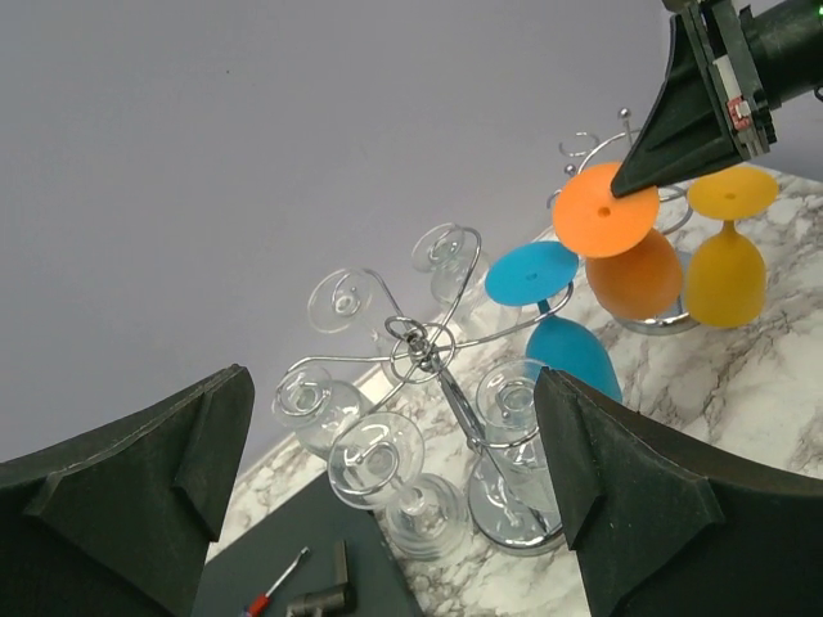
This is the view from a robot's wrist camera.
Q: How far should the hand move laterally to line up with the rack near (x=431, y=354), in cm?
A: right 2.0 centimetres
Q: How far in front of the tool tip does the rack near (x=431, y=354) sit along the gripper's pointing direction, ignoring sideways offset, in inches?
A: approx. 6.2 inches
